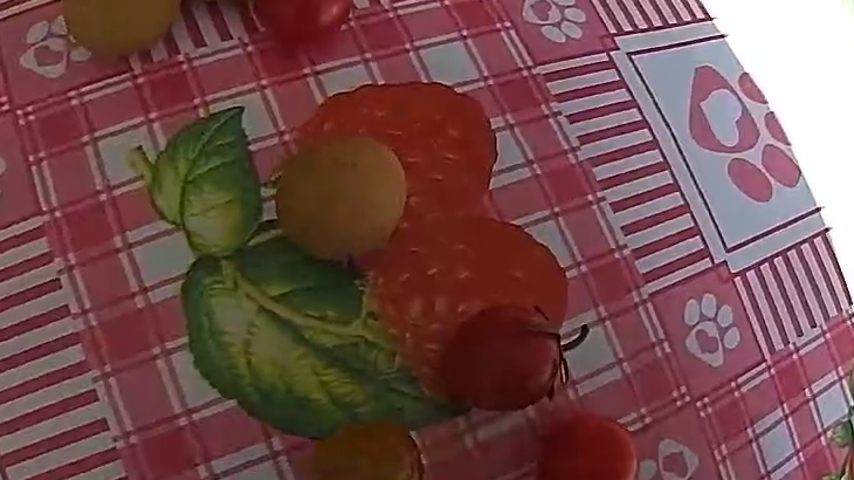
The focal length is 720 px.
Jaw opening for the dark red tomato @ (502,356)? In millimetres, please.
25

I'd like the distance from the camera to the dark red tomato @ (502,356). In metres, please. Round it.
0.14

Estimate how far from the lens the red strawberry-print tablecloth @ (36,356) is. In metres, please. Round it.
0.14

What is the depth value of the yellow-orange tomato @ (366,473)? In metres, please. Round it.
0.14

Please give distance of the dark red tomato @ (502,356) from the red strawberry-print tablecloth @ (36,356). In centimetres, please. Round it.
9

